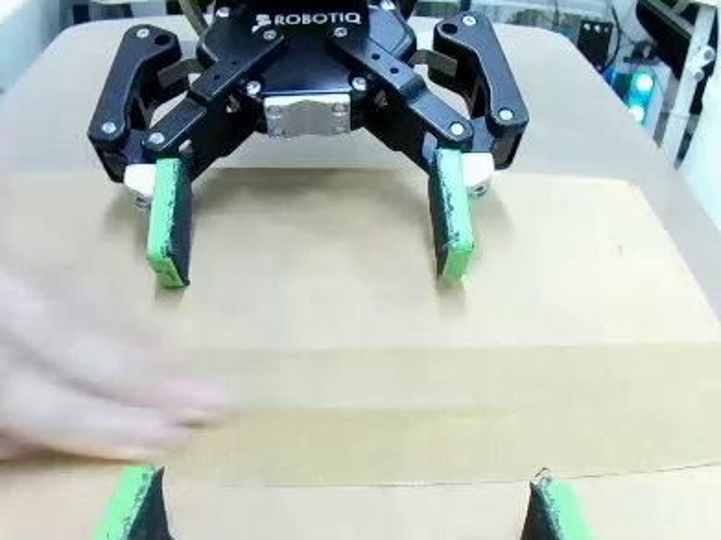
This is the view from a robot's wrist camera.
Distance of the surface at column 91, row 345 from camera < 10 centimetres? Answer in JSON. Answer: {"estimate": false}
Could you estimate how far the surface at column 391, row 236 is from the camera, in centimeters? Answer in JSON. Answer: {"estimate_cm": 23.9}
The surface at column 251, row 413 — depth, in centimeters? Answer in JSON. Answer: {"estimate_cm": 17.6}
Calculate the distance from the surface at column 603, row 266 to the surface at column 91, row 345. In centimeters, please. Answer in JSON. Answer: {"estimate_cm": 17.4}
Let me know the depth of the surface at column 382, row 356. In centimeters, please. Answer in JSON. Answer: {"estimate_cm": 19.5}
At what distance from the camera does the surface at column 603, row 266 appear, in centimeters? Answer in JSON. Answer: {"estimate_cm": 23.3}
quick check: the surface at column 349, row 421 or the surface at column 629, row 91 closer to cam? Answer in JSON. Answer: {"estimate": "surface at column 349, row 421"}
